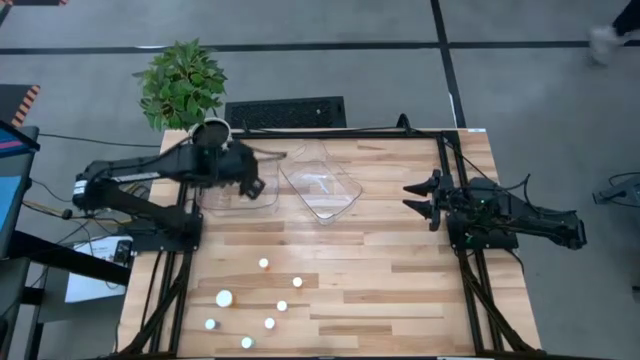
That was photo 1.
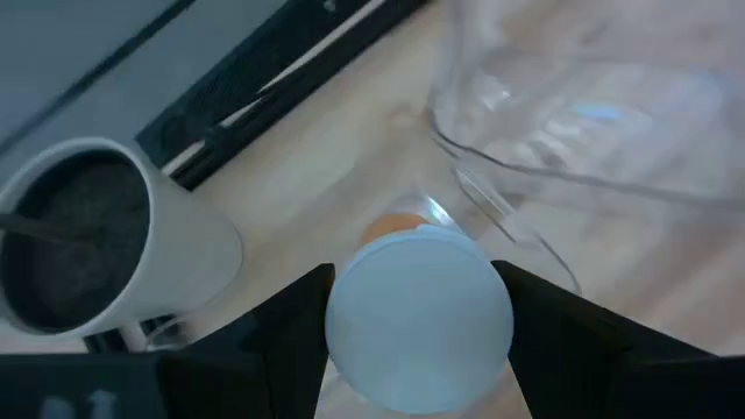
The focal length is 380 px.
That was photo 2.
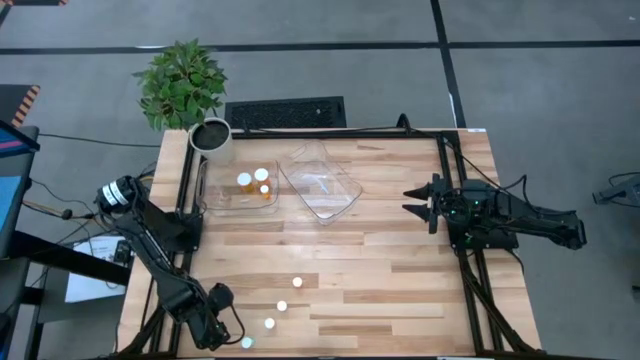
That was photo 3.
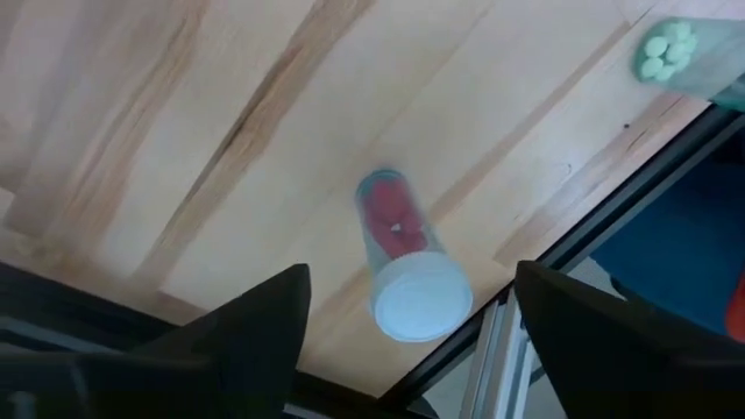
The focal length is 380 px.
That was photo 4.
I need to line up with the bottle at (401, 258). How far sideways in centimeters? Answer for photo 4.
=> Around 0.3 cm to the left.
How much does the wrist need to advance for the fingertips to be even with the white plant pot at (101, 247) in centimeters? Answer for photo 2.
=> 12.3 cm more.
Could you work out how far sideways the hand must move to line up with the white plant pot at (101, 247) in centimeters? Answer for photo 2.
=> Estimate: 18.9 cm to the left.
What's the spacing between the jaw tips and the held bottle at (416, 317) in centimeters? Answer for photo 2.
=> About 2.6 cm.
